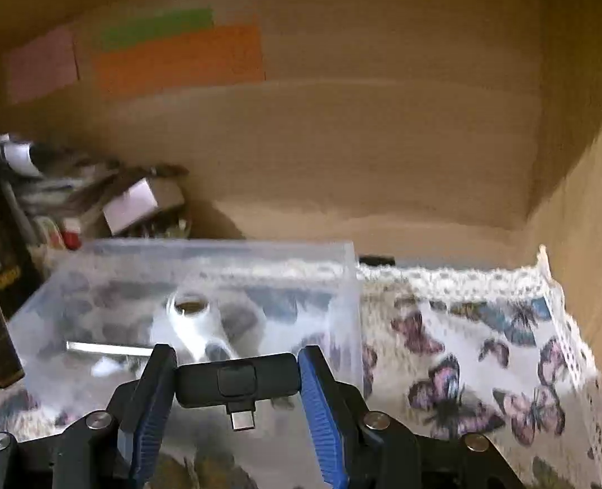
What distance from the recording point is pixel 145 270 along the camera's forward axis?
33.8cm

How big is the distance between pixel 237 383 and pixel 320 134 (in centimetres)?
30.4

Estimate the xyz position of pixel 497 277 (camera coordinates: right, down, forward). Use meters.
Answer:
(0.214, 0.030, 0.327)

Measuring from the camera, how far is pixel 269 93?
1.116 feet

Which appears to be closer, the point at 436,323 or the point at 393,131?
the point at 436,323

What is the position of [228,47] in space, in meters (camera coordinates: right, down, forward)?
(-0.067, -0.210, 0.316)

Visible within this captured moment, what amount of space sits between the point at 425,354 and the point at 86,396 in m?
0.283

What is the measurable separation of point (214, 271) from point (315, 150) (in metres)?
0.171

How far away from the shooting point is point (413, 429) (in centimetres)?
20.9

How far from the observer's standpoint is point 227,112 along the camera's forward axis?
355 mm

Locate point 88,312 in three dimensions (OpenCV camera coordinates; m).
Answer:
(-0.219, 0.069, 0.304)

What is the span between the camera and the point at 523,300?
304mm

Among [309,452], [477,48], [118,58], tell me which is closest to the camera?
[309,452]

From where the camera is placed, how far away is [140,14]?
0.963 feet

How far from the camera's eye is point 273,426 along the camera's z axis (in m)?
0.213

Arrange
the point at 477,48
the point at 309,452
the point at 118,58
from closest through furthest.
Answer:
the point at 309,452
the point at 477,48
the point at 118,58

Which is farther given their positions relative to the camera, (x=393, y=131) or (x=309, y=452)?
(x=393, y=131)

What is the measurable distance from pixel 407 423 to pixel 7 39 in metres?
0.647

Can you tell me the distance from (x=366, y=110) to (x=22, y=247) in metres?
0.414

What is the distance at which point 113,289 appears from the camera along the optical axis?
0.335 meters

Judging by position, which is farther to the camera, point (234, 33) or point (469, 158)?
point (469, 158)

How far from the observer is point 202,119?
361 millimetres

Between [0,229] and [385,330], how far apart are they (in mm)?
406
